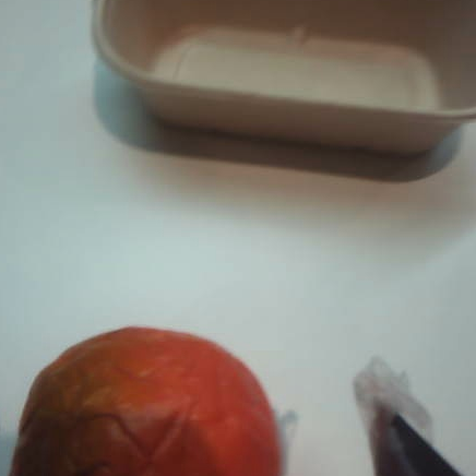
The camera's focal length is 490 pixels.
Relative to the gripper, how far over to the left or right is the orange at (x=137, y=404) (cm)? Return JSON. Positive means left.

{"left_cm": 1.2}

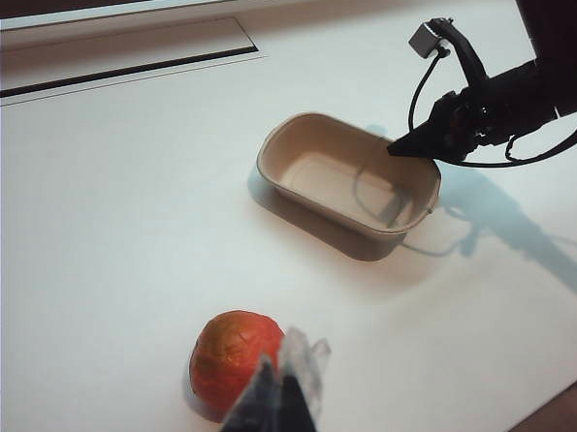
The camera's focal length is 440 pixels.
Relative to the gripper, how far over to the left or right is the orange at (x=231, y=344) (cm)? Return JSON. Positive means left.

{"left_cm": 5.5}

